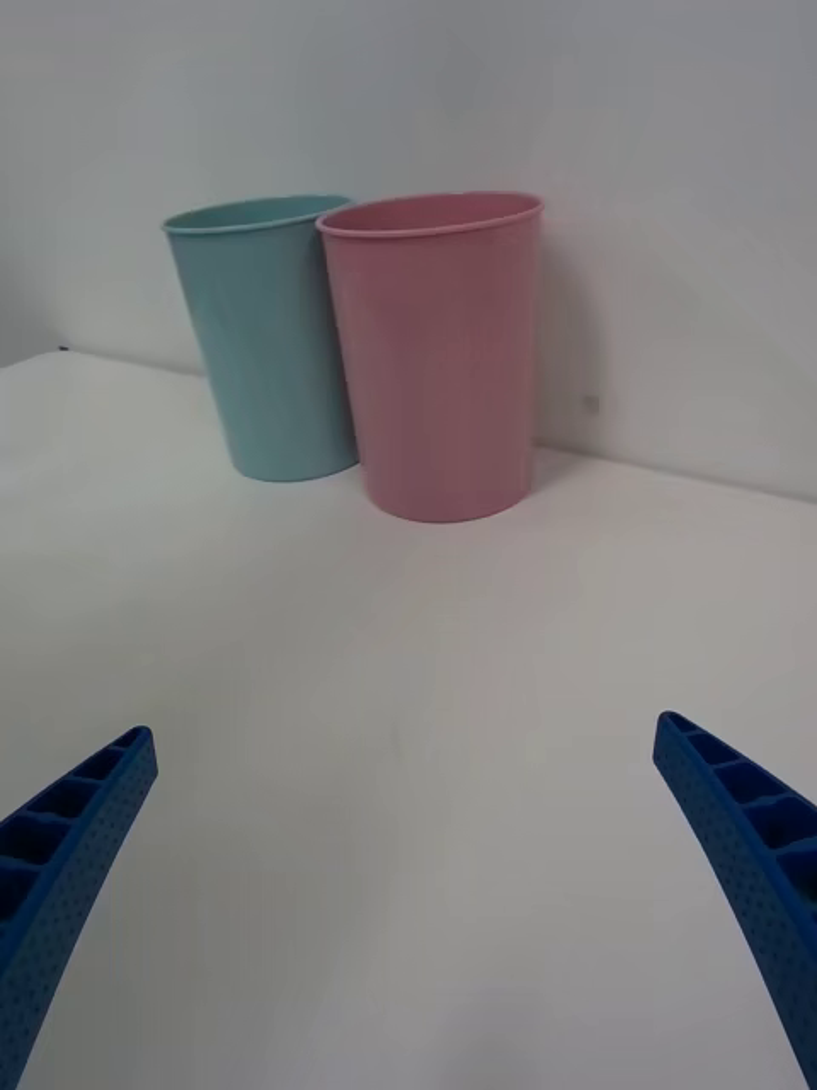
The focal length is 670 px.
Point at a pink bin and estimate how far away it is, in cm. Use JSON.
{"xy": [438, 324], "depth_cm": 45.4}
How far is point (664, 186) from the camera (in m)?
0.471
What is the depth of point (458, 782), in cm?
34.2
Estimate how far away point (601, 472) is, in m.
0.591
